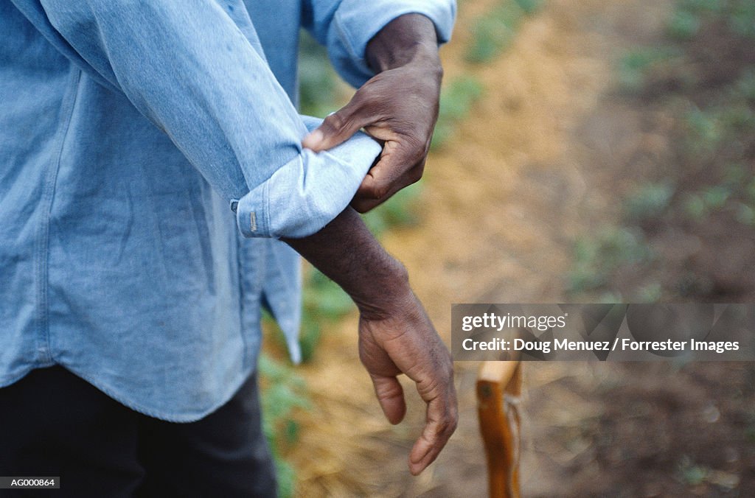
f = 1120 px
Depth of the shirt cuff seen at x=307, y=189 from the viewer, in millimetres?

Roughly 1032 millimetres.

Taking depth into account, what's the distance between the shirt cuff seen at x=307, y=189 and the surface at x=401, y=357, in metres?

Looks like 0.233 metres.

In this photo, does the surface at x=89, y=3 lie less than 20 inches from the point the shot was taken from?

no

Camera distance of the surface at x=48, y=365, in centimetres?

The surface at x=48, y=365 sits about 115.4 centimetres away.

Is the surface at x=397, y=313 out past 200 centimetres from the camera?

no

